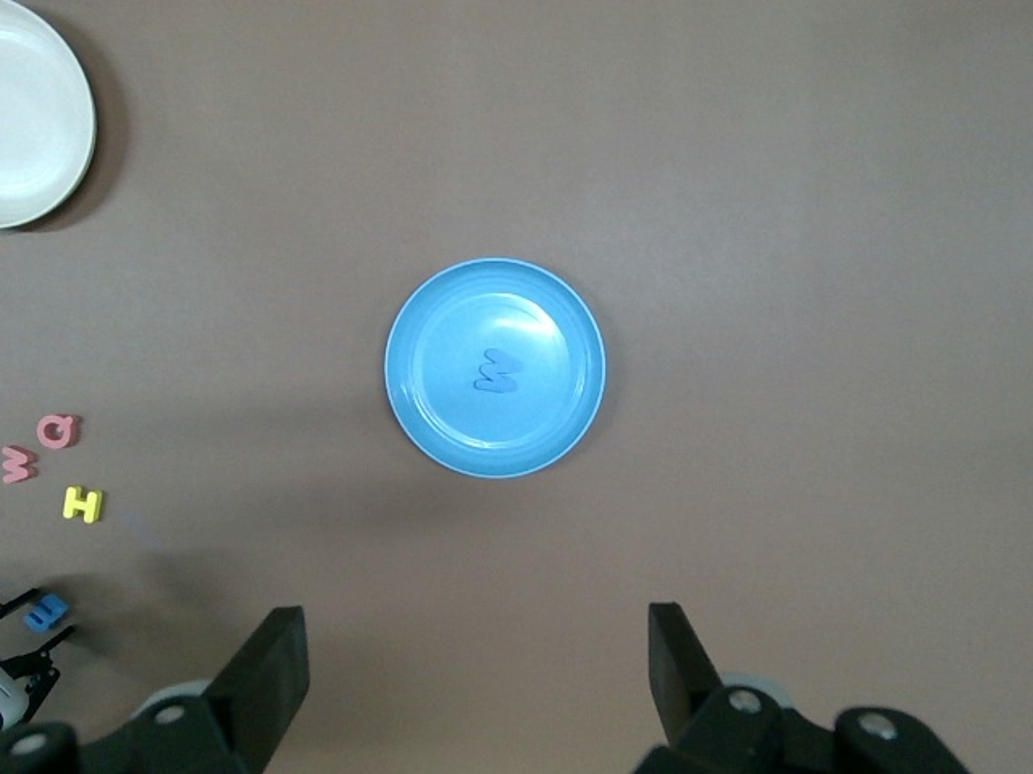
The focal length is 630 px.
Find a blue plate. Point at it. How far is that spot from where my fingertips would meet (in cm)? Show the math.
Where the fingertips would meet: at (478, 616), depth ~ 16.4 cm
Blue plate: at (425, 411), depth ~ 57.6 cm
Forward = object depth - fingertip depth = 57.6 - 16.4 = 41.2 cm
Right of the fingertips ~ -7.6 cm
Down from the fingertips ~ -3.9 cm
Distance = sqrt(forward**2 + right**2 + down**2) = sqrt(41.2**2 + (-7.6)**2 + (-3.9)**2) = 42.1 cm
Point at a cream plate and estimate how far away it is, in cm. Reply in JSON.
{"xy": [34, 113], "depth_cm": 55.8}
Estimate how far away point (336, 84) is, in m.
0.557
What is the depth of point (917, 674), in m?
0.609
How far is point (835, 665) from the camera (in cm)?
60.9
